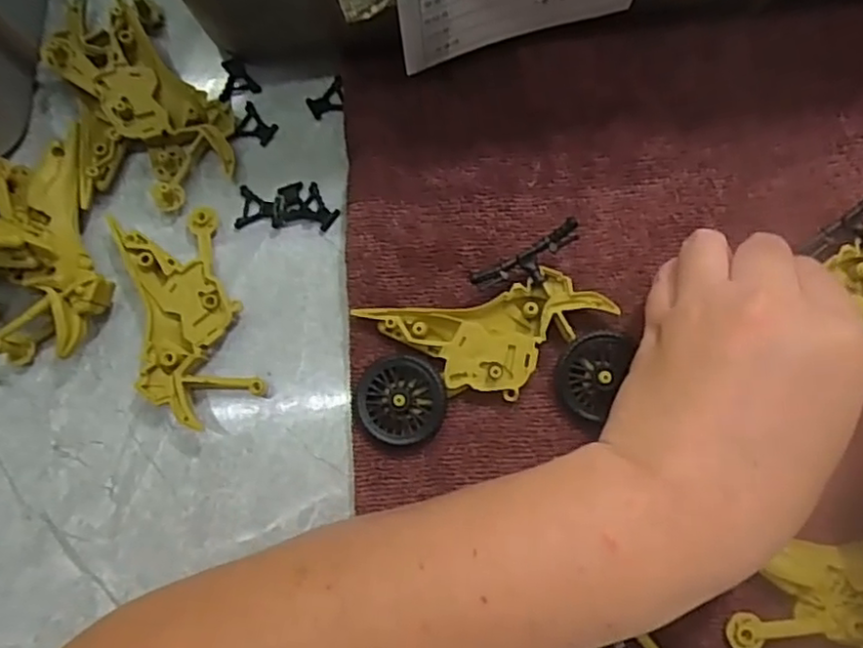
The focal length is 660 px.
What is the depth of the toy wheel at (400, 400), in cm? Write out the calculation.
Opposite edges: (354, 399), (447, 400)
Actual size ≈ 3.9 cm
Size in pixels = √((447 − 354)² + (400 − 399)²) = 93 px
Distance = focal length × actual size / size in pixels = 660 × 3.9 / 93 = 27.7 cm
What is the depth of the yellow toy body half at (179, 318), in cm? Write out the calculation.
Opposite edges: (137, 231), (197, 430)
Actual size ≈ 9.3 cm
Size in pixels = √((197 − 137)² + (430 − 231)²) = 208 px
Distance = focal length × actual size / size in pixels = 660 × 9.3 / 208 = 29.5 cm
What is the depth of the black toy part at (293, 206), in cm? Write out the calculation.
Opposite edges: (242, 208), (340, 211)
Actual size ≈ 4.5 cm
Size in pixels = √((340 − 242)² + (211 − 208)²) = 98 px
Distance = focal length × actual size / size in pixels = 660 × 4.5 / 98 = 30.3 cm
